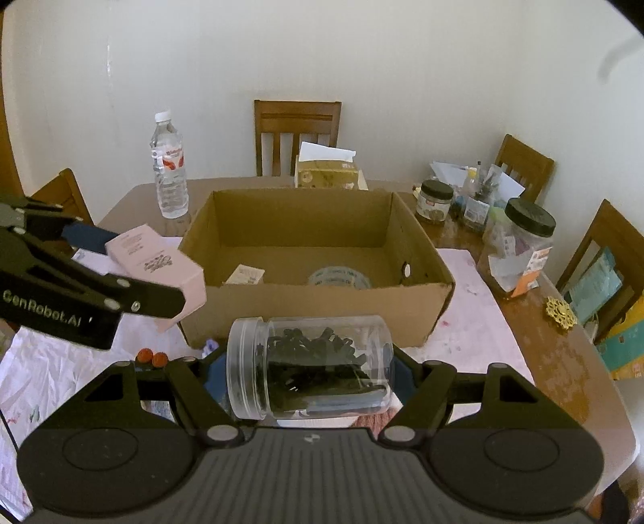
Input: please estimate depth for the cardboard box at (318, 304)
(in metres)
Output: Estimated at 0.275 metres.
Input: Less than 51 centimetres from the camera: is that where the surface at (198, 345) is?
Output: Yep.
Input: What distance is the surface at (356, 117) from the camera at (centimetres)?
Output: About 118.9 centimetres.
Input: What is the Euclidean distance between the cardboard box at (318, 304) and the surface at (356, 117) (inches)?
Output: That's roughly 46.6 inches.
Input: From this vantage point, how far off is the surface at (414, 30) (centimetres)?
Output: Looks like 90.6 centimetres.
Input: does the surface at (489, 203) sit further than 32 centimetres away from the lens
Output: Yep.
